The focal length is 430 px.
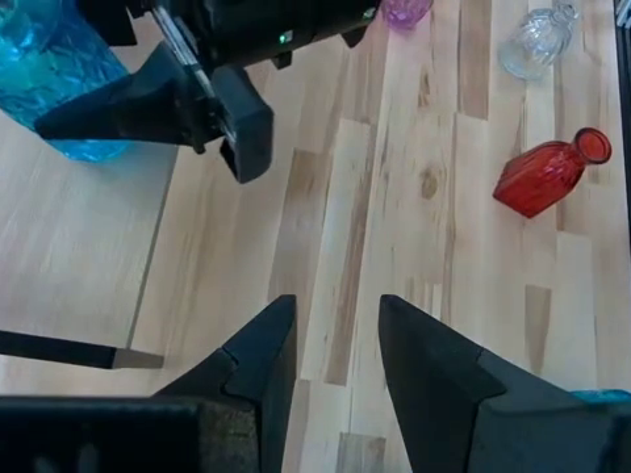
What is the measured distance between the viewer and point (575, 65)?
1.855 feet

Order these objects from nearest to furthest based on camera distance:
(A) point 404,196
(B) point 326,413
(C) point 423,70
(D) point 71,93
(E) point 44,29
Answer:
1. (E) point 44,29
2. (D) point 71,93
3. (B) point 326,413
4. (A) point 404,196
5. (C) point 423,70

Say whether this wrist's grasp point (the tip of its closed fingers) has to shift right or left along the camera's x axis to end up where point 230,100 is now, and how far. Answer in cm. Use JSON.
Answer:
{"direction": "left", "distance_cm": 4.5}

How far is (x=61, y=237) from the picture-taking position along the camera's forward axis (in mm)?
249

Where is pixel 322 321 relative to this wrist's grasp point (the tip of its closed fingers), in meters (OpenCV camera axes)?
(-0.001, 0.062, 0.302)

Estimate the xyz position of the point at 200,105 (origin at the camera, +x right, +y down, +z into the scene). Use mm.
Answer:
(-55, -63, 203)

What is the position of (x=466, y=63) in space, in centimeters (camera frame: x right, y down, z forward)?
(18.6, -21.4, 53.2)

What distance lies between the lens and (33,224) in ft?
0.813

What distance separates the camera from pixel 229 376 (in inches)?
2.53

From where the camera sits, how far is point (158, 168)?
0.271 m

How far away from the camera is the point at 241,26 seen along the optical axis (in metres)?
0.222

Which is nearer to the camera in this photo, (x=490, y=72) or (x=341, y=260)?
(x=341, y=260)

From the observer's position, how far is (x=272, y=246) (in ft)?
1.388

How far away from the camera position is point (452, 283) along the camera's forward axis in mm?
447

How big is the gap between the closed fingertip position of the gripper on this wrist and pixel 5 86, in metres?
0.180

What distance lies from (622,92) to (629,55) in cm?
6.7

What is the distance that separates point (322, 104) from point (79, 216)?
0.303 m

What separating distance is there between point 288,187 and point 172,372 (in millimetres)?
210

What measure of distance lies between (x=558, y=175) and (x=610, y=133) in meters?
0.191

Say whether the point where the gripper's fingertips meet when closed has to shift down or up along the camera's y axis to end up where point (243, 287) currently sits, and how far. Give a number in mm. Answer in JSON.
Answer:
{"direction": "down", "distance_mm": 28}

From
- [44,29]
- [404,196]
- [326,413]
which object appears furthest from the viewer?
[404,196]

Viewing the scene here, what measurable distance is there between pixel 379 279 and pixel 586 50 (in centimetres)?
44.2

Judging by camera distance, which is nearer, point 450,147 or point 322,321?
point 322,321

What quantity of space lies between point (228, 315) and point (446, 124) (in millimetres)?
329

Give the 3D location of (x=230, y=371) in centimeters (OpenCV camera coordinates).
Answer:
(-1.3, 2.1, 6.6)

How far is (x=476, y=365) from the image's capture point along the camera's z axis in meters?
0.069

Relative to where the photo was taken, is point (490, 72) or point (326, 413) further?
point (490, 72)
